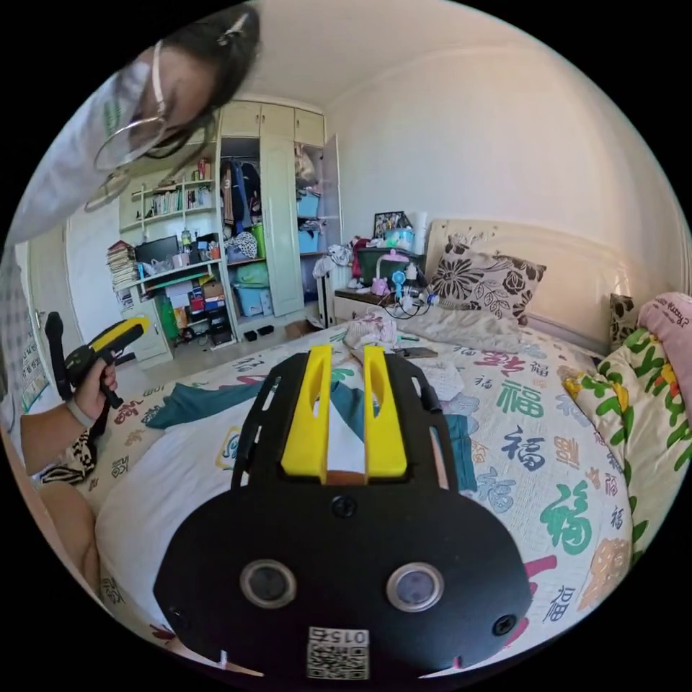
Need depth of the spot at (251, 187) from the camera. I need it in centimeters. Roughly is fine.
about 170 centimeters

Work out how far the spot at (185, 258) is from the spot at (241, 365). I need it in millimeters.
about 1804 millimeters

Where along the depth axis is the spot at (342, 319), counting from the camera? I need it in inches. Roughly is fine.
about 68 inches

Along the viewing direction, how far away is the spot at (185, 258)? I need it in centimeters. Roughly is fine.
about 157 centimeters

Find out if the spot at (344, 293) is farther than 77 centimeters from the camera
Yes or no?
yes

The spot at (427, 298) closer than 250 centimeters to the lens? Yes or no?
yes

